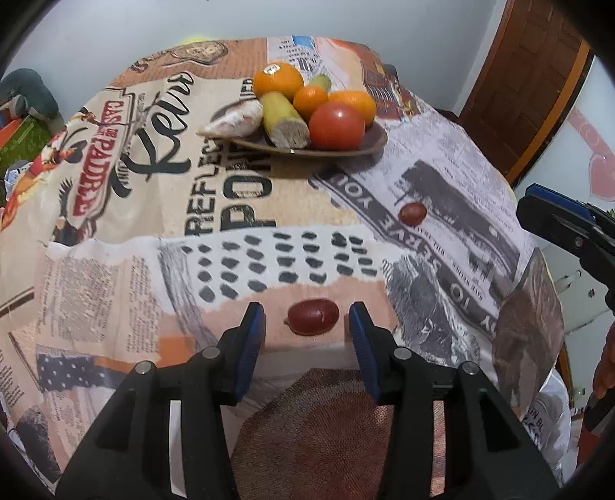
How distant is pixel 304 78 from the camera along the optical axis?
334 mm

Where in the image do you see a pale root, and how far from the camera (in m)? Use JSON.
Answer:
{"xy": [236, 119], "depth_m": 0.166}

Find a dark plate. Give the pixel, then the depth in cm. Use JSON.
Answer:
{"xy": [357, 148], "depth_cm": 19.9}

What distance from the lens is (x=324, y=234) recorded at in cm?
17.2

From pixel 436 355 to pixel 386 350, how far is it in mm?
77

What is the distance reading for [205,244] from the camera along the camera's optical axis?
0.156 meters

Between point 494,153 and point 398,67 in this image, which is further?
point 494,153

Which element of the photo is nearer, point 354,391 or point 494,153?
point 354,391

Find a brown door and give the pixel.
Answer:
(538, 76)

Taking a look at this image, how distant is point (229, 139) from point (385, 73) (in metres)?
0.478

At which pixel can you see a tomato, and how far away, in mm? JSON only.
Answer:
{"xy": [336, 125], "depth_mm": 176}

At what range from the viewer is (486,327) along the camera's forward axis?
0.143 metres

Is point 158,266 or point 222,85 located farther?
point 222,85

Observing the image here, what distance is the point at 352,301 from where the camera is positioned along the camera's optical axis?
0.144m

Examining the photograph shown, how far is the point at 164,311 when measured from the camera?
0.125 m

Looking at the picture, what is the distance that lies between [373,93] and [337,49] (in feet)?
0.658

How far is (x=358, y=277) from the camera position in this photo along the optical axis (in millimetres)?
154

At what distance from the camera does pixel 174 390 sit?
5.9cm

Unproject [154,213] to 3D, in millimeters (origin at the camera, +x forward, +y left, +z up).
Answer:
(163, 125, 28)

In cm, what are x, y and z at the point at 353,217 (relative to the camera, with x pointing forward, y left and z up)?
(18.4, -3.6, 2.4)

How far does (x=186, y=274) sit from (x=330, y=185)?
0.443ft
